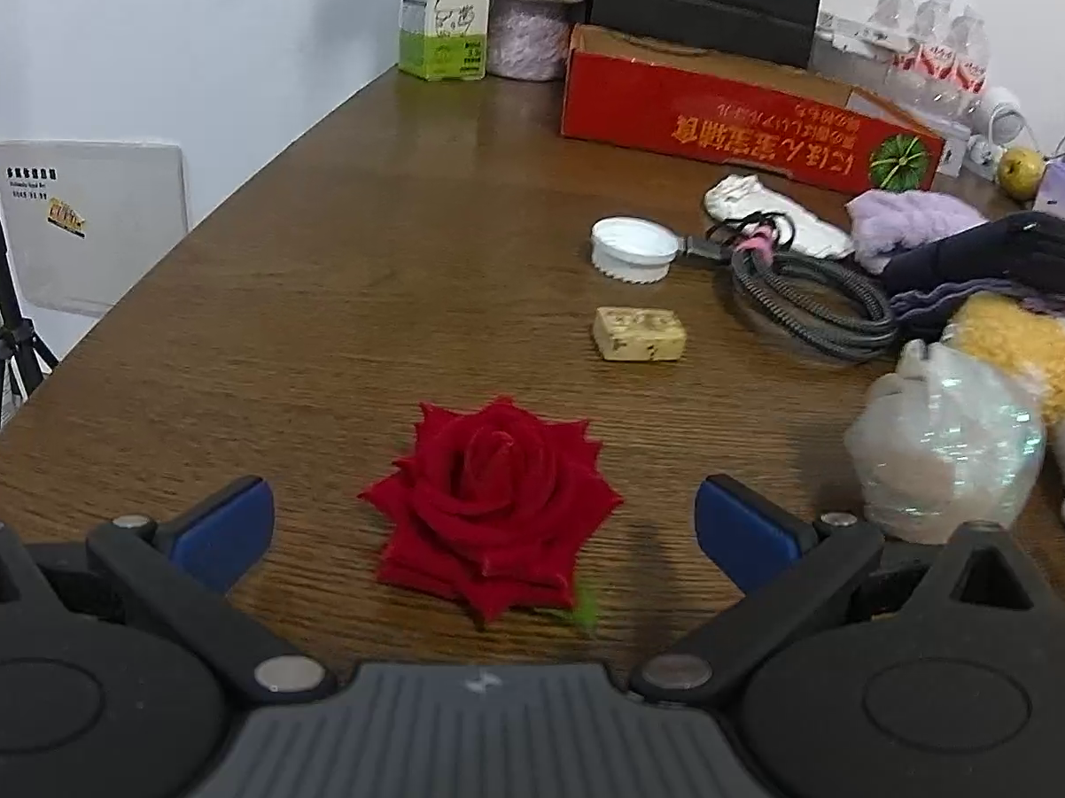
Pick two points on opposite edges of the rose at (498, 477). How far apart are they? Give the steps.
True span ≈ 4.8 cm
Edges: (451, 602), (525, 409)
Span in the image = √((525 − 451)² + (602 − 409)²) = 207 px
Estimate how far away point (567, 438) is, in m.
0.158
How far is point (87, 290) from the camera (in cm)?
102.4
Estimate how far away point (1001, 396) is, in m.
0.148
